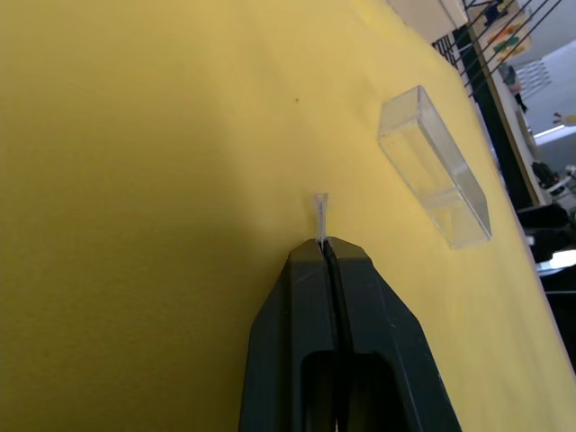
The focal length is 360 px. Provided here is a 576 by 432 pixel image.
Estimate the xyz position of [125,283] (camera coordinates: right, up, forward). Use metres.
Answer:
(-0.032, -0.014, 0.069)

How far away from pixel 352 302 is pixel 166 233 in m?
0.04

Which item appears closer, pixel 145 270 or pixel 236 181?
pixel 145 270

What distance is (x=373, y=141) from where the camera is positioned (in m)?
0.18

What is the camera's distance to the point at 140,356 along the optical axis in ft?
0.22

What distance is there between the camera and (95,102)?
77 millimetres

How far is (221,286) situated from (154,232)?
2.0 centimetres

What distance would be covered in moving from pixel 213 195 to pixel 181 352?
0.04m

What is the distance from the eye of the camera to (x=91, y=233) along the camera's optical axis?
0.07m

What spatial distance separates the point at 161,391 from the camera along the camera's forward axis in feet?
0.22

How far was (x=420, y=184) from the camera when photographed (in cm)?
18.6

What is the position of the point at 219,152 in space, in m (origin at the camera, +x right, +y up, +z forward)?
(-0.018, 0.016, 0.095)

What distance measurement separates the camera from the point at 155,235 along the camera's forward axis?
0.250 ft

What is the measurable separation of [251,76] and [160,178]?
0.05 metres

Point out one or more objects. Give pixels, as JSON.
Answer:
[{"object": "clear cover", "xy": [434, 167]}]

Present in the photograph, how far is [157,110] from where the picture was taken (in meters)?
0.09

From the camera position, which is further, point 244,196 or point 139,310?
point 244,196
